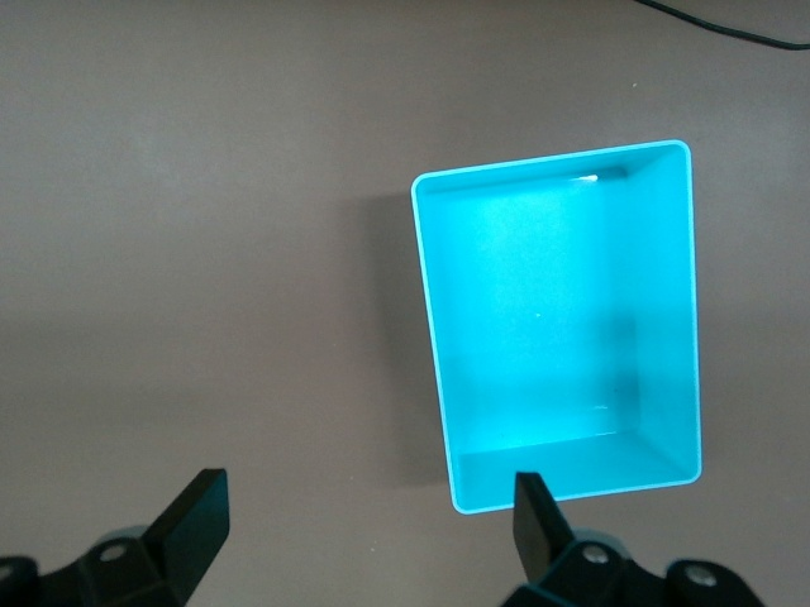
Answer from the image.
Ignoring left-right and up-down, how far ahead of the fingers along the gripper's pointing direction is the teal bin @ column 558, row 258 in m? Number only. 0.363
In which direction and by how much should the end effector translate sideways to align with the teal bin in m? right: 0.174
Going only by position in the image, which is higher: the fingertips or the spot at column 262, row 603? the fingertips
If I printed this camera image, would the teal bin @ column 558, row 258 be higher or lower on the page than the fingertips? higher
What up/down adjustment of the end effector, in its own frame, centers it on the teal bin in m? up: 0.068
